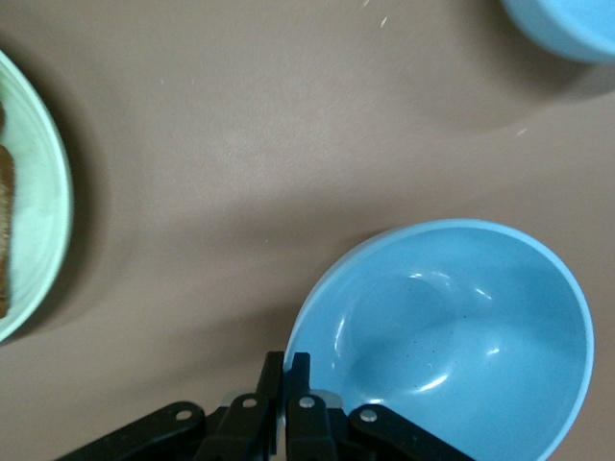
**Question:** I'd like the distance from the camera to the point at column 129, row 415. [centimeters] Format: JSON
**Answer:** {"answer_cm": 23.3}

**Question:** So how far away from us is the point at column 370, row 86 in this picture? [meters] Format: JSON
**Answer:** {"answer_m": 0.210}

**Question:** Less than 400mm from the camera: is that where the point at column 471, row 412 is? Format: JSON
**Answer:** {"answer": true}

